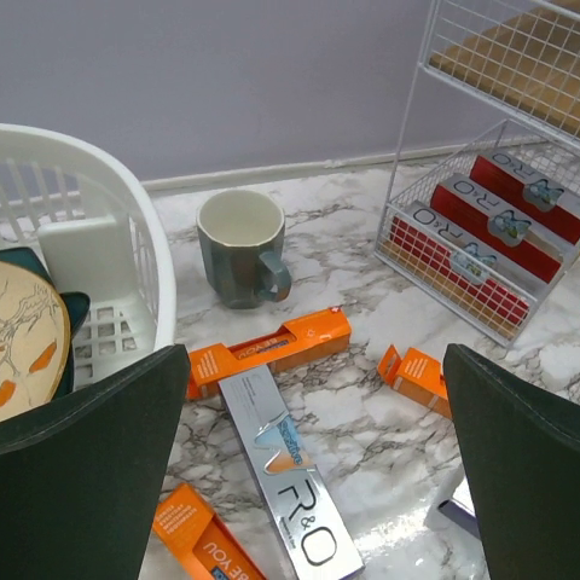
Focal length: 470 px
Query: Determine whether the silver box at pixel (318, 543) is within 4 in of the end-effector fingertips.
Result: Nope
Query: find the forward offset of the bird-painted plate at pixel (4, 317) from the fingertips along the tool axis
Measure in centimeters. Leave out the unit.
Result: 15.7
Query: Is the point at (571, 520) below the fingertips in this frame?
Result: Yep
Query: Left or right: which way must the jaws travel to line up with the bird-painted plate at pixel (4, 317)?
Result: left
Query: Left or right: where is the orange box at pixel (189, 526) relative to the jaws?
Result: left
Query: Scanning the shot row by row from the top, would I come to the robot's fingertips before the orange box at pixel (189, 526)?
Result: Yep
